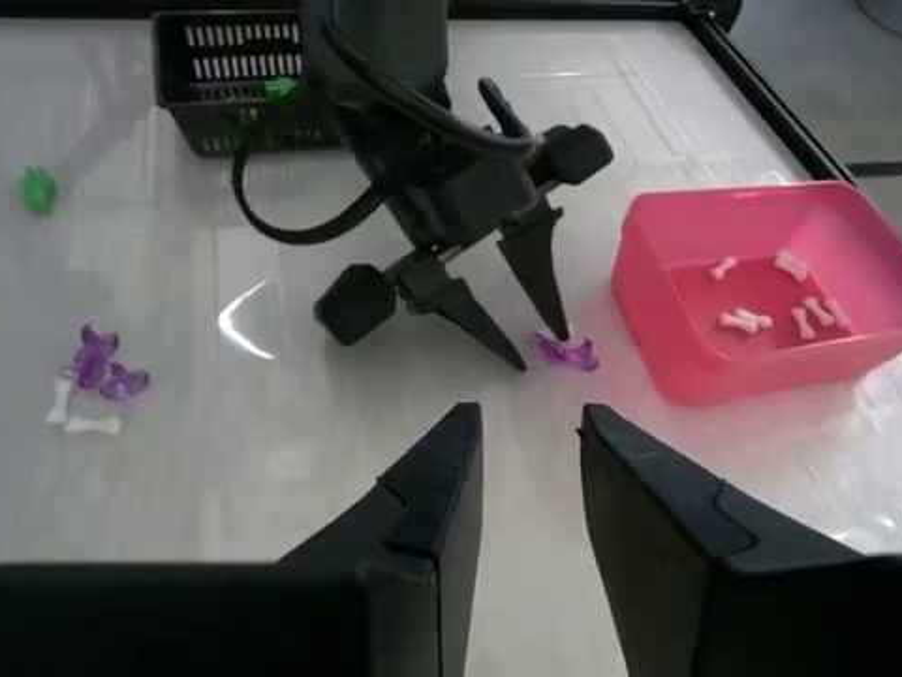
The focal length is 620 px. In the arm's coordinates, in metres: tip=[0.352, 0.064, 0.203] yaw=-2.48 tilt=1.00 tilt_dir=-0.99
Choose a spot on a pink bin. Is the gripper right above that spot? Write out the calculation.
Pink bin: at (773, 309)
Going straight down, the gripper lands at: (457, 649)
Gap right in the image ~ 0.219 m
Gap up in the image ~ 0.222 m
Image right, in the arm's axes = (cos(yaw), sin(yaw)) = (cos(-2.48), sin(-2.48)) = (-0.789, -0.614)
Image up, in the arm's axes = (-sin(yaw), cos(yaw)) = (0.614, -0.789)
Move = gap right * image right + gap up * image up = 0.219 * (-0.789, -0.614) + 0.222 * (0.614, -0.789) = (-0.036, -0.310) m
Target = tip + move = (0.352, 0.064) + (-0.036, -0.310) = (0.316, -0.246) m
Distance to move = sqrt((-0.036)**2 + (-0.310)**2) = 0.312 m
Lined up (within 0.02 m)? 0.312 >= 0.02, so no
